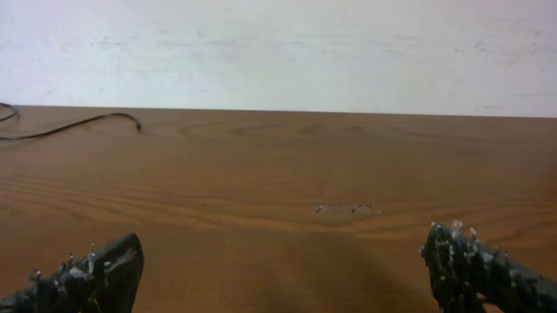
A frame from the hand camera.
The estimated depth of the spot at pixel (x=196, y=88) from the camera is 61.5cm.
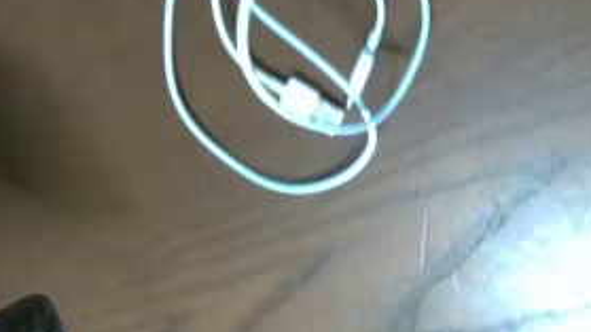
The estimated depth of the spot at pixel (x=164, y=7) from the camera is 30.2cm.
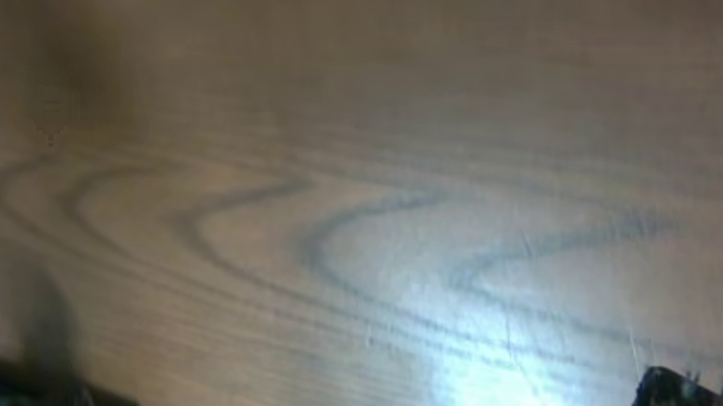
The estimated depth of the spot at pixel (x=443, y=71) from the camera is 30.0cm.
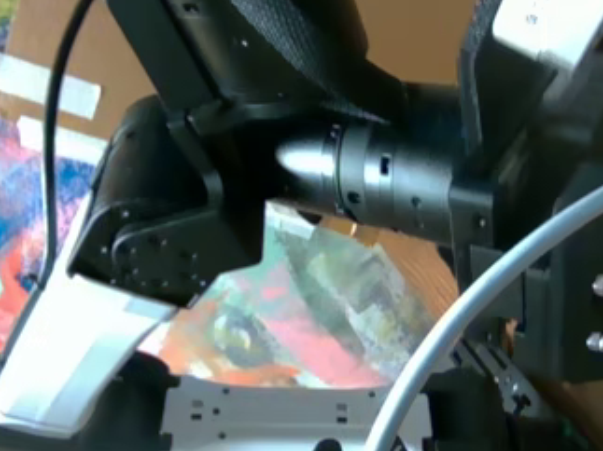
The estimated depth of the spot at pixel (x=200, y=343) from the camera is 106.9cm.
